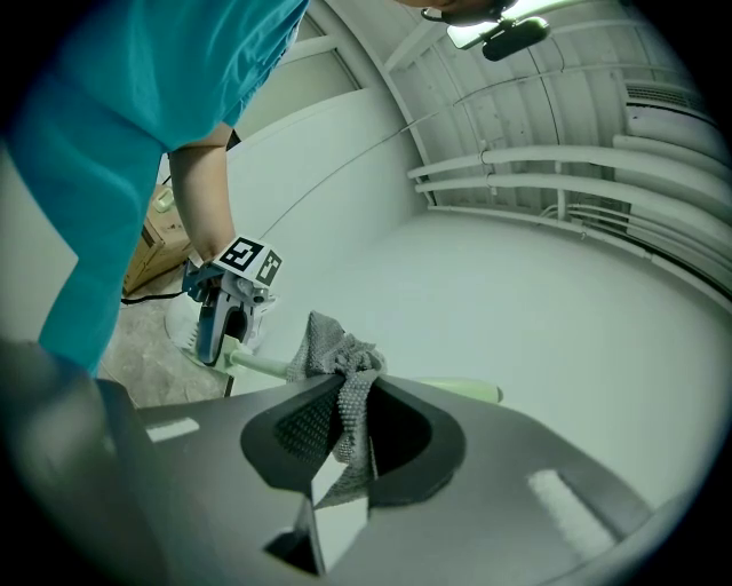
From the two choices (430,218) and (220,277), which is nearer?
(220,277)

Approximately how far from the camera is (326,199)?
153.5 cm

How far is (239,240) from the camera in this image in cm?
22.8

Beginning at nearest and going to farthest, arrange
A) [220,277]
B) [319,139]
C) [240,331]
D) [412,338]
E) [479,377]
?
[220,277] → [240,331] → [479,377] → [412,338] → [319,139]

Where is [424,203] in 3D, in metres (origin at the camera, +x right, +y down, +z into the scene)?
(0.744, -1.038, 1.898)

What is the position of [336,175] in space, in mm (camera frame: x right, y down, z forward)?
(-254, -1091, 1481)

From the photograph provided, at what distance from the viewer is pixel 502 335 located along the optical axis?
568 mm

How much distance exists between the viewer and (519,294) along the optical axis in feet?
2.11

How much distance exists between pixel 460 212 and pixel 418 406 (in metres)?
1.92

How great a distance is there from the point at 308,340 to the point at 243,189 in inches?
70.11

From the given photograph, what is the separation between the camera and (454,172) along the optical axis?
57.02 inches

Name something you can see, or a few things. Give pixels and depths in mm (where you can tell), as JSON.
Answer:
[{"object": "grey cloth", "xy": [341, 396], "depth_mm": 92}, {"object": "brush handle", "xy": [265, 367]}]

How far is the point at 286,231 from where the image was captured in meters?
1.51

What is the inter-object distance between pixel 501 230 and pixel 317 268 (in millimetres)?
1648

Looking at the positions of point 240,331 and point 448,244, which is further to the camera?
point 448,244

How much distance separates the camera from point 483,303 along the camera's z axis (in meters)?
0.72

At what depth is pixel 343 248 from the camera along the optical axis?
1756 millimetres

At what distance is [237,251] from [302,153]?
1649 mm
